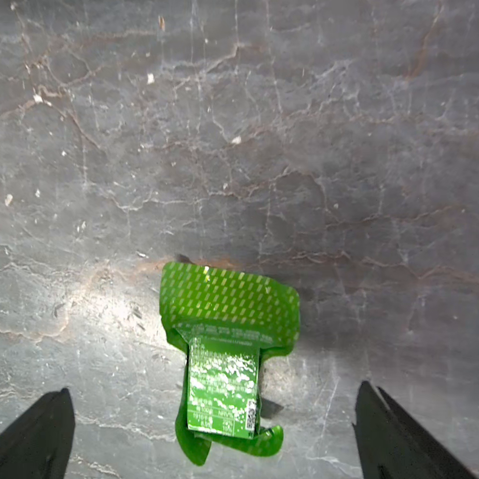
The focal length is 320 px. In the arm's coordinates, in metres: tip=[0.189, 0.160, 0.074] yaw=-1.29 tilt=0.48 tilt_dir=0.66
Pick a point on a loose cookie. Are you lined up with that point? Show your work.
Loose cookie: at (224, 355)
Spot straight below the gripper: (231, 357)
Offset right in the image ≈ -0.004 m
Offset up in the image ≈ 0.001 m
Image right, in the arm's axes = (cos(yaw), sin(yaw)) = (cos(-1.29), sin(-1.29)) = (0.277, -0.961)
Image up, in the arm's axes = (-sin(yaw), cos(yaw)) = (0.961, 0.277)
Move = offset right × image right + offset up × image up = -0.004 × (0.277, -0.961) + 0.001 × (0.961, 0.277) = (0.000, 0.004) m
New position = tip + move = (0.189, 0.160) + (0.000, 0.004) = (0.189, 0.164) m
Length of the move = √(0.000² + 0.004²) = 0.004 m
Lined up (within 0.02 m)? 0.004 < 0.02, so yes
